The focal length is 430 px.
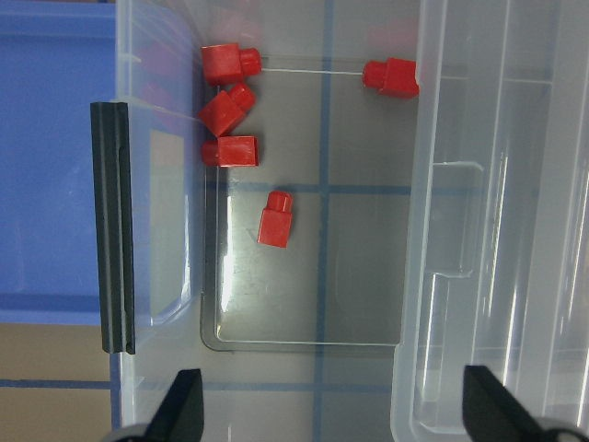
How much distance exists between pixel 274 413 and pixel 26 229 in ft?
1.161

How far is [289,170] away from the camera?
0.473 metres

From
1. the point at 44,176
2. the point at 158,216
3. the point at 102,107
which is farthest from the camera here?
the point at 44,176

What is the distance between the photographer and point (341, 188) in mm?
477

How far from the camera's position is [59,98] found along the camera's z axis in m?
0.458

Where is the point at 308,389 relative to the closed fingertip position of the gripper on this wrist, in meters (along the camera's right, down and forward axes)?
(0.002, 0.139, 0.345)

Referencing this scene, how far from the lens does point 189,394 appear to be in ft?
0.420

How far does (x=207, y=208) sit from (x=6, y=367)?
30.3 centimetres

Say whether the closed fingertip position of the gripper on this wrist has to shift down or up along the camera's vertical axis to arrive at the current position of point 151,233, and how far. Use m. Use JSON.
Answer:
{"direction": "up", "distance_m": 0.049}

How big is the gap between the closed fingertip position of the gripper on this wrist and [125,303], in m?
0.196

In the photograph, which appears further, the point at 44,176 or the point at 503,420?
the point at 44,176

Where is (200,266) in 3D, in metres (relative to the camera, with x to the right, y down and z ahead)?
(-0.107, 0.048, 0.472)

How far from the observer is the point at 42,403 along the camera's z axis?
50.3cm

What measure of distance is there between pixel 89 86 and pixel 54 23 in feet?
0.218

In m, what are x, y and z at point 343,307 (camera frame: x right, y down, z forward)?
(0.054, 0.097, 0.494)

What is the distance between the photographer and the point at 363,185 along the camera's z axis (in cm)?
47.7

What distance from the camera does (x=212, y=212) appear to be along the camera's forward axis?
476 mm

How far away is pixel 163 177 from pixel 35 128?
212 millimetres

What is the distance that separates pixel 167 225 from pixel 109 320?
0.314 ft

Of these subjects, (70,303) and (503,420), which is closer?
(503,420)

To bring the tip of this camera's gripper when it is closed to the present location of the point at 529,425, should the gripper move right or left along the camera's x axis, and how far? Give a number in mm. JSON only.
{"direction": "right", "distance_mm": 48}

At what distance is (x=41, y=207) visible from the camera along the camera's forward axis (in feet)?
1.546

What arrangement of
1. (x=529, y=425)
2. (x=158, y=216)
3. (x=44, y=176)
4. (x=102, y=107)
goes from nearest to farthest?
(x=529, y=425)
(x=102, y=107)
(x=158, y=216)
(x=44, y=176)

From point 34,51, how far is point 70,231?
0.195 m

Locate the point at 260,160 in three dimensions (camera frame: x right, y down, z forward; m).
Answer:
(-0.040, -0.068, 0.471)

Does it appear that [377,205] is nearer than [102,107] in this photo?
No

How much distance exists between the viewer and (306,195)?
0.477 m
